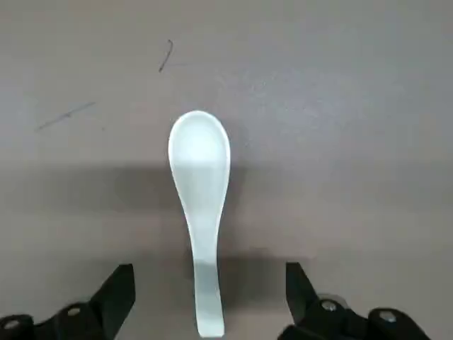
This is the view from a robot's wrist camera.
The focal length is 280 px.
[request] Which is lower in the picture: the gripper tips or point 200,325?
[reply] point 200,325
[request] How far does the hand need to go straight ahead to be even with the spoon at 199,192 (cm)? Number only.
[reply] 1.3
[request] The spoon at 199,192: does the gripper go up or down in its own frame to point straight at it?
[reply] up
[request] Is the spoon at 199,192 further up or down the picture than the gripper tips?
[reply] up
